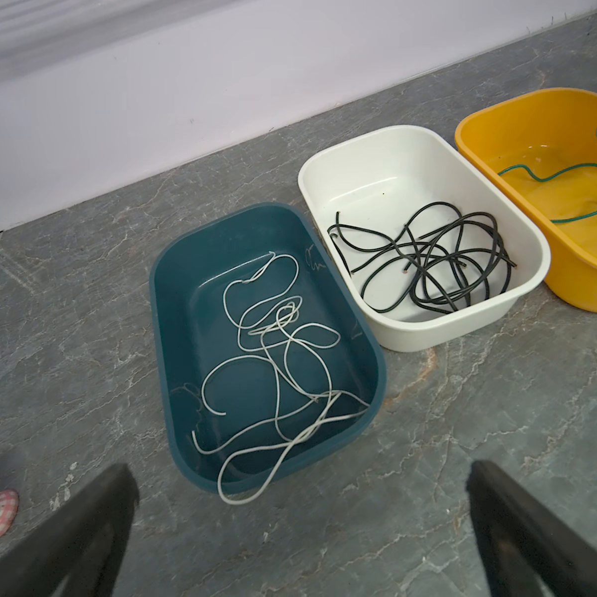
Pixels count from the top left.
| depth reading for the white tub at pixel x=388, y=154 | 415 millimeters |
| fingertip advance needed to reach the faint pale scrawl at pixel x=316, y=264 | 245 millimeters |
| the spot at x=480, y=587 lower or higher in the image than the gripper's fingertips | lower |
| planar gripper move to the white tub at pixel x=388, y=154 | 123 millimeters right, then 44 millimeters up |
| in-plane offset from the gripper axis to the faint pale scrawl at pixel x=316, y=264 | 27 millimeters right, then 36 millimeters down |
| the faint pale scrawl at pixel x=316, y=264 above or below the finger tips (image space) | above |
